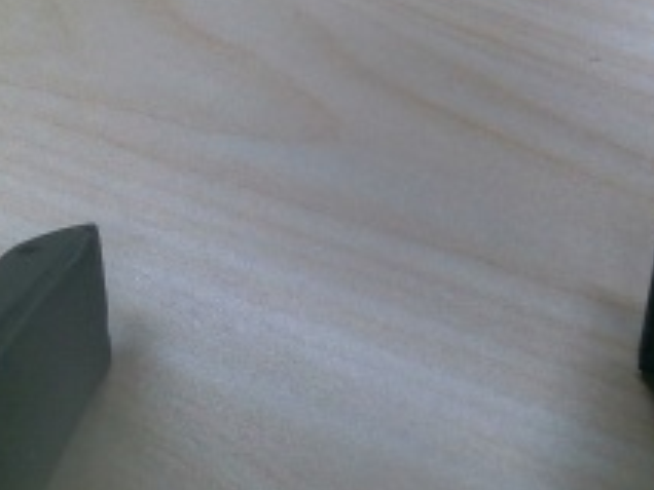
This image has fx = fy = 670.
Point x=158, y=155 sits 0.117 m from the camera.
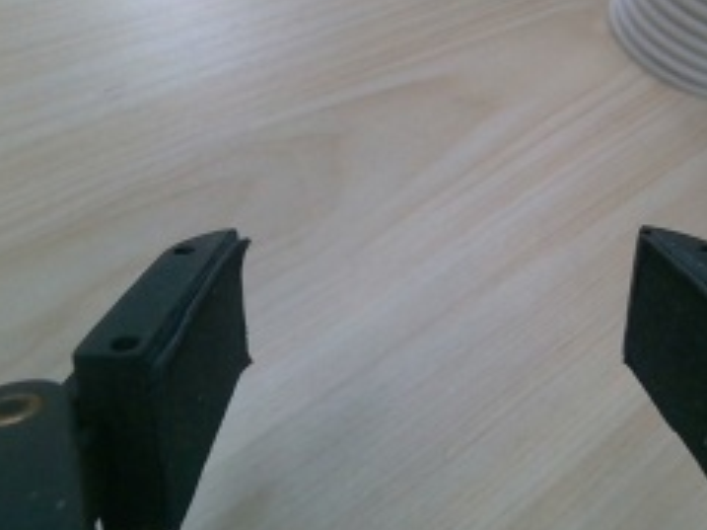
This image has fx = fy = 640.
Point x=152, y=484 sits 0.072 m from the camera.
